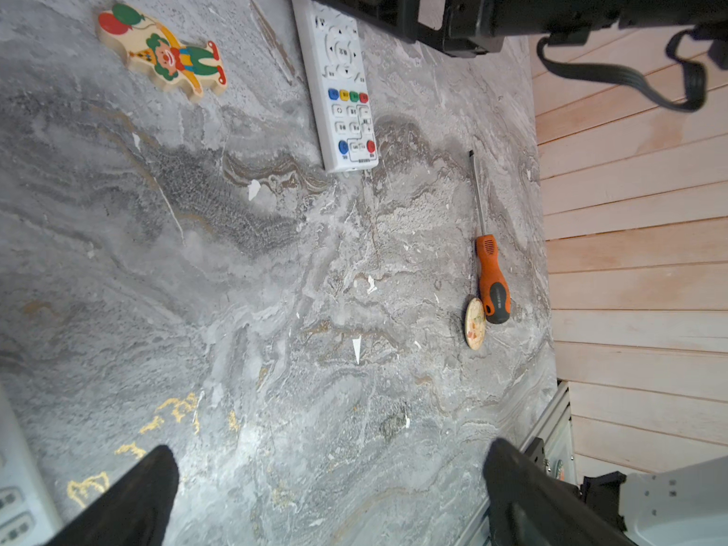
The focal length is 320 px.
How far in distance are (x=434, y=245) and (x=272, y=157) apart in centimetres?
19.7

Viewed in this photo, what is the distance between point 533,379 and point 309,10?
1.868 ft

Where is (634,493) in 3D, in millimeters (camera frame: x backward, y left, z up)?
(-363, -283, -217)

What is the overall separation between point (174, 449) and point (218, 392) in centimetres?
3.1

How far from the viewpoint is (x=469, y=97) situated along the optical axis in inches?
16.69

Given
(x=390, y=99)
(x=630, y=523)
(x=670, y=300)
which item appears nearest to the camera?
(x=390, y=99)

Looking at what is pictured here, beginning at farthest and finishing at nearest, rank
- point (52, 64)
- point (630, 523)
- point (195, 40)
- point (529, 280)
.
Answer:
1. point (529, 280)
2. point (630, 523)
3. point (195, 40)
4. point (52, 64)

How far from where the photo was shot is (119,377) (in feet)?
0.42

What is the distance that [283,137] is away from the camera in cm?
20.5

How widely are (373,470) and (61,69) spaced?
11.54 inches

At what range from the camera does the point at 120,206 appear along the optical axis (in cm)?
13.4

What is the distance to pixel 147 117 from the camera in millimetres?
144

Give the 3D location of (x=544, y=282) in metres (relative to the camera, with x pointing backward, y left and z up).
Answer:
(-0.630, -0.331, -0.018)

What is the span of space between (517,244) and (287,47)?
438 millimetres

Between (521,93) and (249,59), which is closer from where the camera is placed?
(249,59)

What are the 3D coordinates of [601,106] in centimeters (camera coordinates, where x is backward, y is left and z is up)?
(-63.8, -43.1, 28.4)

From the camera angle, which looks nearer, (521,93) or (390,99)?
(390,99)

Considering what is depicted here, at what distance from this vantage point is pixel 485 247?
0.40 meters

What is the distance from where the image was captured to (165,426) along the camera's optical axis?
14.2cm

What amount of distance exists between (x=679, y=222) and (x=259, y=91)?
71.5 cm

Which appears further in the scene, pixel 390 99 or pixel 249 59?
pixel 390 99

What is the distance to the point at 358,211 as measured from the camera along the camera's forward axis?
10.01 inches

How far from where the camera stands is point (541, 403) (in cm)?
57.9
